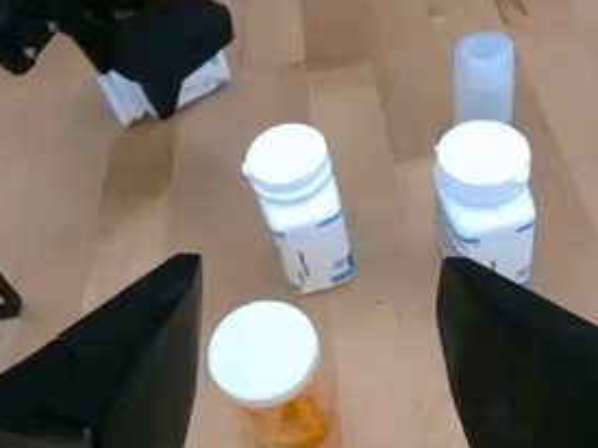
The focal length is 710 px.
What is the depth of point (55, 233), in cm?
45.4
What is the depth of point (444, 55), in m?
0.49
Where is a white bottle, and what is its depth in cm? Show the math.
Position in the image: (285, 166)
Edge pixels: (265, 219), (337, 195)
Size in pixels = √((337 − 265)² + (219 − 195)²) = 76 px
Actual size ≈ 3.6 cm
Depth = focal length × actual size / size in pixels = 710 × 3.6 / 76 = 33.6 cm
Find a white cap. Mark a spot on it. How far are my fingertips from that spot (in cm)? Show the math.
Where the fingertips would meet: pixel (325, 294), depth ≈ 11.0 cm
White cap: pixel (262, 351), depth ≈ 28.6 cm
Ahead = object depth − fingertip depth = 28.6 − 11.0 = 17.6 cm
Right of the fingertips ≈ -0.9 cm
Down from the fingertips ≈ 5.4 cm
Distance = √(ahead² + right² + down²) = √(17.6² + (-0.9)² + 5.4²) = 18.4 cm
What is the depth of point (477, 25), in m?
0.50
